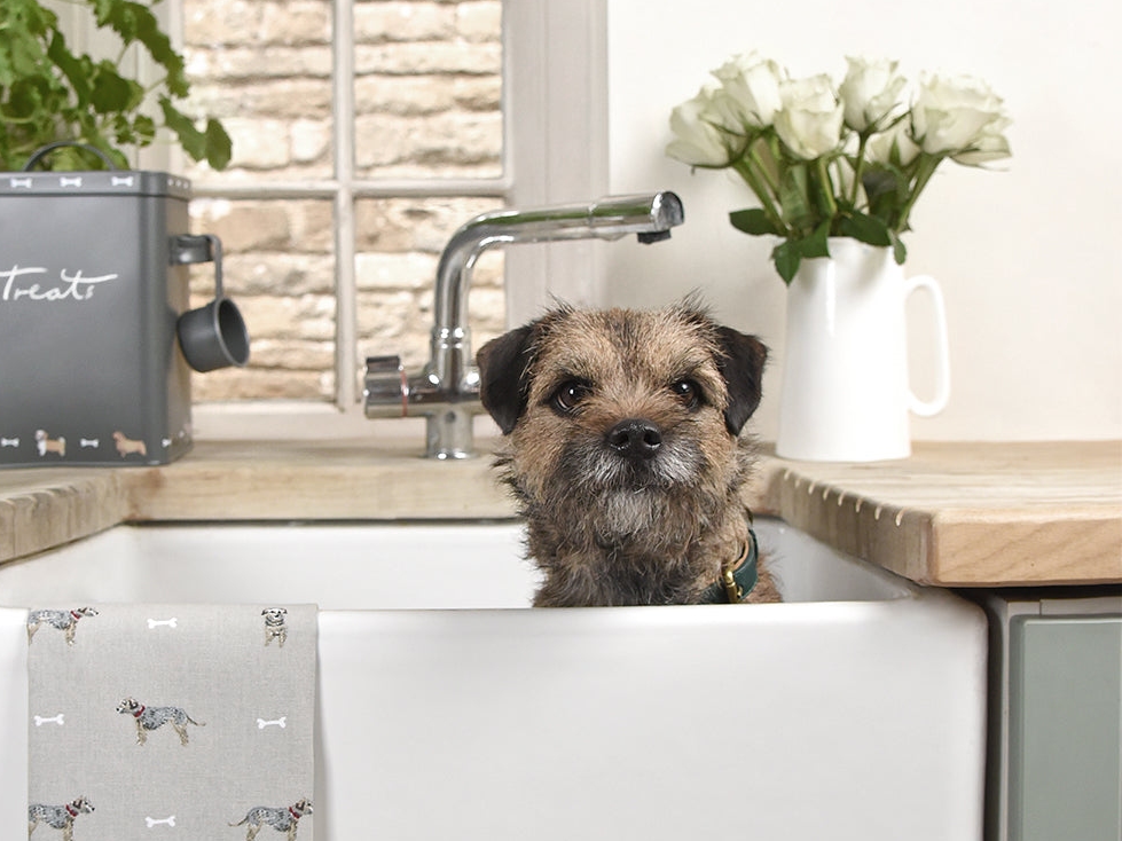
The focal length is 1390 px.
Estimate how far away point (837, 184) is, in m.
1.465
